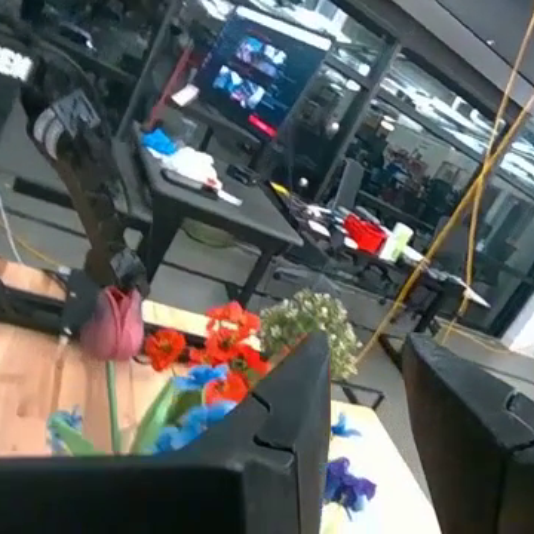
Needed: the hand-frame displacement taking the fingertips to the green leaf located at column 76, row 444.
Answer: Left: 6.5 inches / down: 5.8 inches / forward: 5.5 inches
